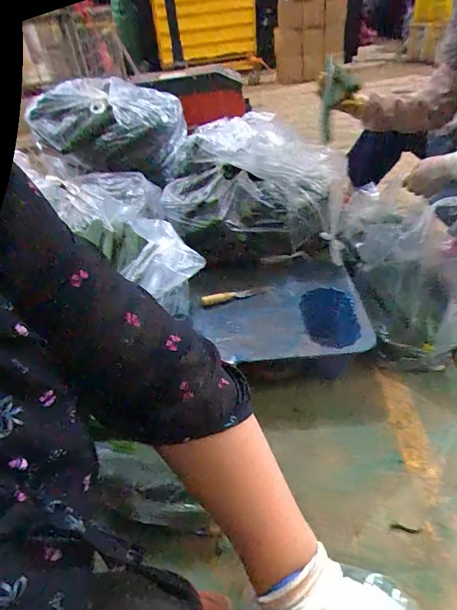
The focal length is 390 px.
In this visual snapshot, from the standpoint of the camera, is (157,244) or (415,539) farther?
(157,244)

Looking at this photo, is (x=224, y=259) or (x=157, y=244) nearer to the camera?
(x=157, y=244)

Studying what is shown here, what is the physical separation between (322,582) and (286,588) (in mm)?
33

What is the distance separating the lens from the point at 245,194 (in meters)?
1.04

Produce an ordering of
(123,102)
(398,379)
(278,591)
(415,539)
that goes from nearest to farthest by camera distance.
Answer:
1. (278,591)
2. (415,539)
3. (398,379)
4. (123,102)

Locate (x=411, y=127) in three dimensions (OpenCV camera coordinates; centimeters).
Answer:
(55.6, -54.0, 117.7)

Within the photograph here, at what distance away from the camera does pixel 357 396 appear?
36.02 inches

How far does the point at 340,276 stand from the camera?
3.365 ft

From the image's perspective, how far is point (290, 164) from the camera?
1.02 metres

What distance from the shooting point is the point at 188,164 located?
1081 millimetres

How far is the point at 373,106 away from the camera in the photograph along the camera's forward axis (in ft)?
3.40

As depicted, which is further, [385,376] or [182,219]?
[182,219]

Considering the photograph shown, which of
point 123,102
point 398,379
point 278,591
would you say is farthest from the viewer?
point 123,102

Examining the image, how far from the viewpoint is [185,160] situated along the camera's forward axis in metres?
1.08

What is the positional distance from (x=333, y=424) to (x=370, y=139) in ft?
3.28

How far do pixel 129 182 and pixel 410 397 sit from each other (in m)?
0.97

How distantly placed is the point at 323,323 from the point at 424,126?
704 mm

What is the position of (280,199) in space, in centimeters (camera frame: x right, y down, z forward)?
(13.8, -28.1, 103.3)

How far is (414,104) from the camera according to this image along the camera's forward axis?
3.519ft

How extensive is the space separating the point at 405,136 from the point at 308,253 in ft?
1.80

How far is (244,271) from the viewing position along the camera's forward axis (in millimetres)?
1083

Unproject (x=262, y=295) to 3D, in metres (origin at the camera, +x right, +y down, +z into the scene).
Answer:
(0.091, -0.025, 1.019)

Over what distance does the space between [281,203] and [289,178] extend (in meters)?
0.07
